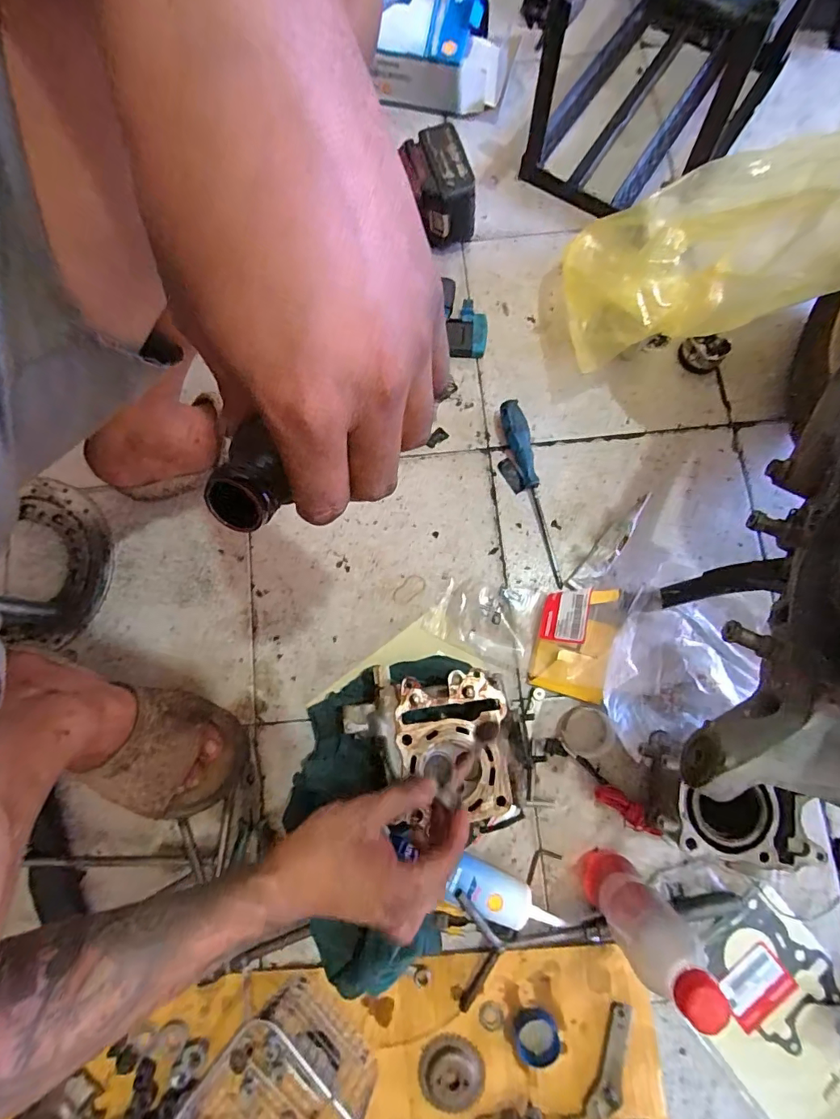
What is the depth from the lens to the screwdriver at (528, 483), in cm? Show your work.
Edges: (515, 399), (555, 585)
Actual size across the view ≈ 22.3 cm
Size in pixels = √((555 − 515)² + (585 − 399)²) = 190 px
Focal length ≈ 470 px
Distance = focal length × actual size / size in pixels = 470 × 22.3 / 190 = 55.2 cm
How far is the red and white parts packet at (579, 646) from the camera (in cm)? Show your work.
Edges: (587, 589), (561, 696)
Actual size across the view ≈ 11.8 cm
Size in pixels = √((587 − 561)² + (696 − 589)²) = 110 px
Distance = focal length × actual size / size in pixels = 470 × 11.8 / 110 = 50.4 cm
